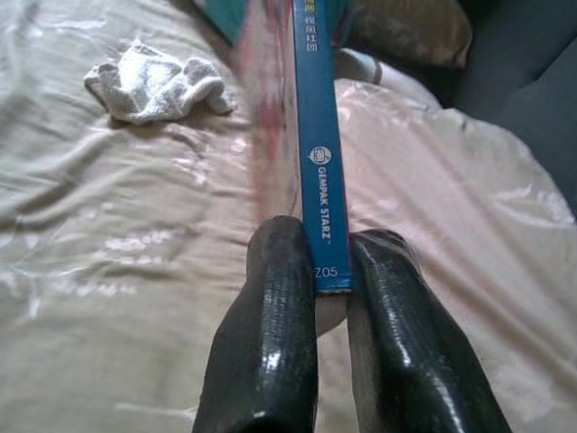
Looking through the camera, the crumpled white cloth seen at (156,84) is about 548 millimeters away.
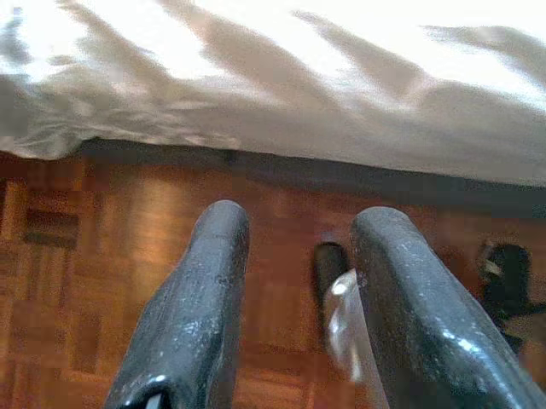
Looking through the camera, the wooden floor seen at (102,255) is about 727 millimeters away.
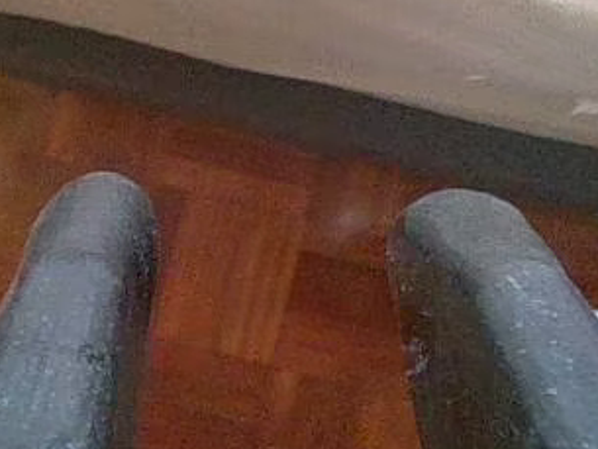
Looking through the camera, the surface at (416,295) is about 95 millimeters away.
